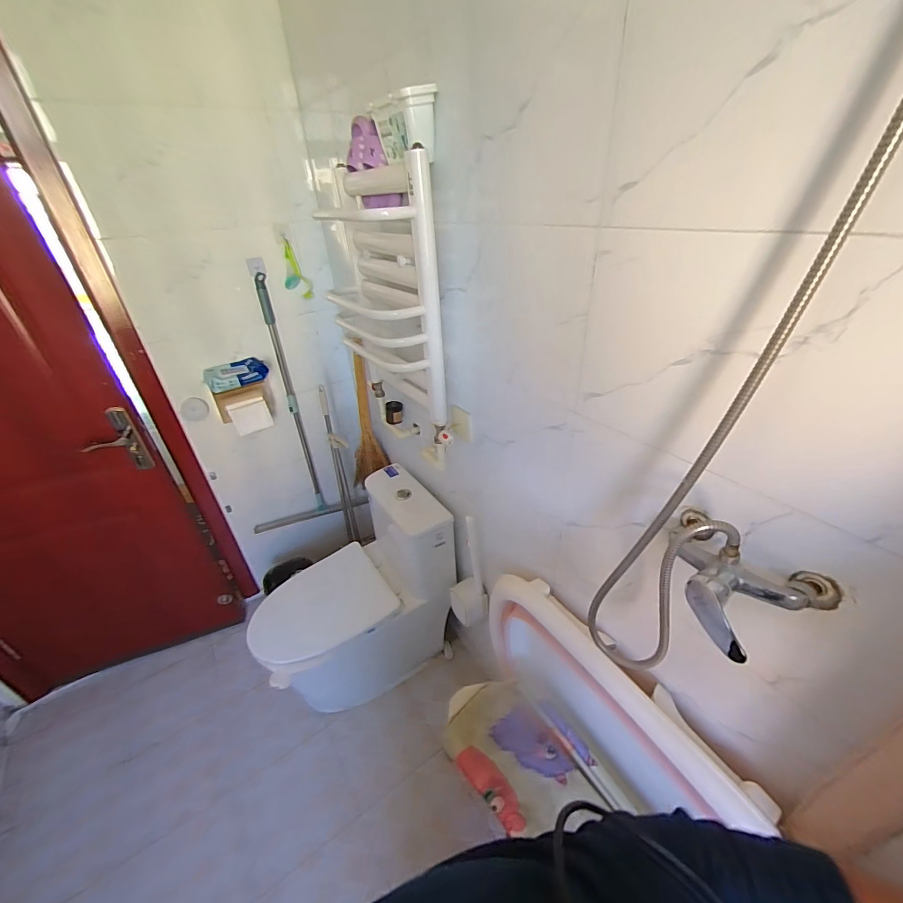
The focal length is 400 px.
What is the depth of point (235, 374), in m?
1.394
